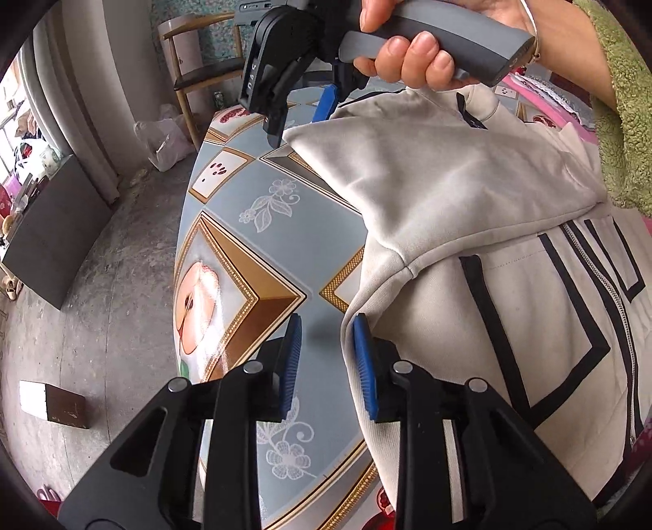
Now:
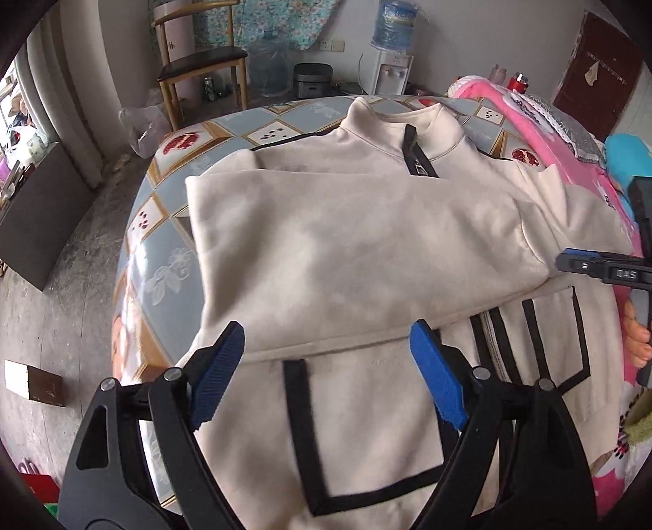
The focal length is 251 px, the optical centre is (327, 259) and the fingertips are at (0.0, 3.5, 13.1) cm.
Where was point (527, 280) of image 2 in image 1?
[584, 203]
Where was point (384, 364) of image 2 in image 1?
[527, 260]
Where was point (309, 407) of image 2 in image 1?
[489, 303]
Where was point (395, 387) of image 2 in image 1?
[544, 277]
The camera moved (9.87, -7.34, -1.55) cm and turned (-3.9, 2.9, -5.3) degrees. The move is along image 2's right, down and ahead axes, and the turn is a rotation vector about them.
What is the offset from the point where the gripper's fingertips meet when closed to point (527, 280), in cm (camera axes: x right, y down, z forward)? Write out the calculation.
Match in image 1: (584, 203)
Lens distortion: too large to triangulate
Depth ≈ 20.1 cm
Right of the camera ≈ 20.9 cm
Down from the camera ≈ 2.2 cm
Offset = (right, down, depth) − fingertips = (20.9, 2.2, 20.1) − (0.0, 3.5, 13.1) = (20.9, -1.3, 7.0) cm
Between the fingers? no
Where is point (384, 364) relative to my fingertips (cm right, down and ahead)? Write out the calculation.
Match in image 1: (527, 260)
Lens distortion: too large to triangulate
Depth ≈ 16.7 cm
Right of the camera ≈ 4.1 cm
Down from the camera ≈ 7.6 cm
Offset = (right, down, depth) − fingertips = (4.1, 7.6, 16.7) − (0.0, 3.5, 13.1) = (4.1, 4.1, 3.6) cm
Between the fingers? no
